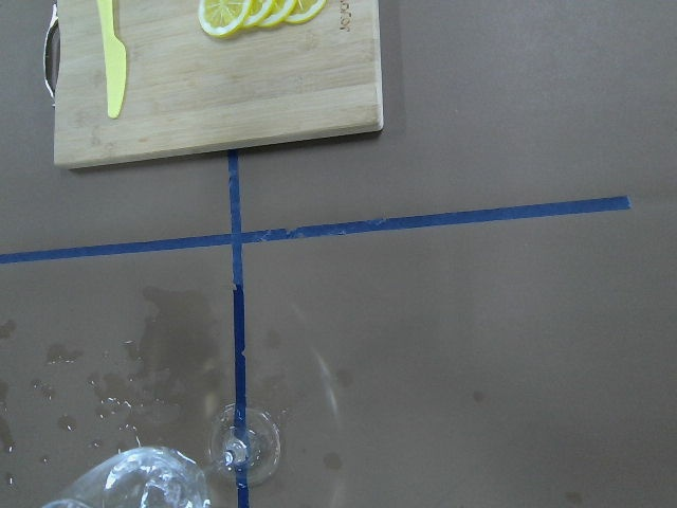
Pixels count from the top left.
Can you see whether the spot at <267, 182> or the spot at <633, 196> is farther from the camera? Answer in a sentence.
In this photo, of the spot at <267, 182> and the spot at <633, 196>, the more distant one is the spot at <267, 182>.

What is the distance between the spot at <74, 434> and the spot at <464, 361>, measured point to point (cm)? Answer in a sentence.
distance from the spot at <74, 434> to the spot at <464, 361> is roughly 37.8 centimeters

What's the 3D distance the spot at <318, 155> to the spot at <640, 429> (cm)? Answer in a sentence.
Going straight from the spot at <318, 155> to the spot at <640, 429> covers 33.1 centimeters.

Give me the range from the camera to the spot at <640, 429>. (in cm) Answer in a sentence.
From the viewpoint of this photo, the spot at <640, 429> is 35.5 centimeters away.

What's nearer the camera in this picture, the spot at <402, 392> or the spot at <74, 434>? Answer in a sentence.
Of the spot at <402, 392> and the spot at <74, 434>, nearest the camera position is the spot at <402, 392>.

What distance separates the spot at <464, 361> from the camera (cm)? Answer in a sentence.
Looking through the camera, the spot at <464, 361> is about 39.0 centimeters away.

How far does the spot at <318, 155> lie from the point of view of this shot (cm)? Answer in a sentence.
The distance from the camera to the spot at <318, 155> is 43.5 centimeters.

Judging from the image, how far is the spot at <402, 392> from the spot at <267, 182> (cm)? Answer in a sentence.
The distance of the spot at <402, 392> from the spot at <267, 182> is about 21.8 centimeters.

